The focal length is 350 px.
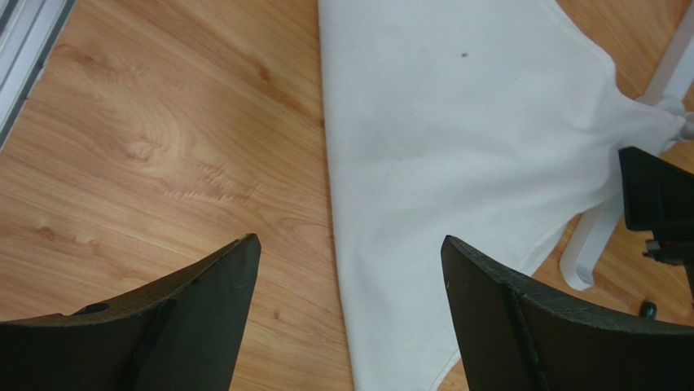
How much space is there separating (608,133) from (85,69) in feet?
1.468

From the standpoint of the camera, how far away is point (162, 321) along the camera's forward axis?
0.241ft

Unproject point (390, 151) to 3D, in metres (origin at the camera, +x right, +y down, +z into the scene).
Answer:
(0.032, -0.039, 0.295)

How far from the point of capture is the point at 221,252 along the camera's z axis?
0.119 m

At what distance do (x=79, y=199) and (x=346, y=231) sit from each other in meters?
0.195

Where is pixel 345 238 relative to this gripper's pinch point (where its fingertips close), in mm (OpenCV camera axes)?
(-5, 16, 154)

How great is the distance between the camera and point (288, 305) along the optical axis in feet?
1.003

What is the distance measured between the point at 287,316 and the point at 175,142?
0.170m

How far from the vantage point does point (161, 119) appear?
0.242 m

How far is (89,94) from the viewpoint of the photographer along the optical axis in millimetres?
226

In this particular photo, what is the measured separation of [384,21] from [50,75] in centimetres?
22.7

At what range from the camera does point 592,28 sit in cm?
32.7

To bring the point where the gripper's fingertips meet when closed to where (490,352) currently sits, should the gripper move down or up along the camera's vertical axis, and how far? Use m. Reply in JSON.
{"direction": "down", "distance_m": 0.024}

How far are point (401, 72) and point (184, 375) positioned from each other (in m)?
0.257

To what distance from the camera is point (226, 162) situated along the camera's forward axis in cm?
26.2

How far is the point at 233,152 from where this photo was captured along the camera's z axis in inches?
10.28

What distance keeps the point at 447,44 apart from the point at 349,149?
4.66 inches

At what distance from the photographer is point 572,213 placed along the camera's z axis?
37.5cm

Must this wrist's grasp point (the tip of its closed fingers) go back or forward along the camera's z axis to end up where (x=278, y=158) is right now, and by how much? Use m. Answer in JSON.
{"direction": "forward", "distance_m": 0.123}

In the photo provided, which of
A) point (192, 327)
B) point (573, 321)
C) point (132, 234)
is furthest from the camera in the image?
point (132, 234)

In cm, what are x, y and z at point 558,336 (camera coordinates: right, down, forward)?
(3.9, 2.6, 6.5)

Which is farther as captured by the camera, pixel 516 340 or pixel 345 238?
pixel 345 238

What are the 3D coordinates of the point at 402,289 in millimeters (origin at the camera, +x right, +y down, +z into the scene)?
(48, 87, 335)

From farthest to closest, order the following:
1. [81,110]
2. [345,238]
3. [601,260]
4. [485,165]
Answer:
[601,260], [485,165], [345,238], [81,110]

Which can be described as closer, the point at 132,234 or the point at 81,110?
the point at 81,110

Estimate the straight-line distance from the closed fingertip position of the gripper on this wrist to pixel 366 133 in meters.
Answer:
0.154

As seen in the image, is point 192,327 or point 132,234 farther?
point 132,234
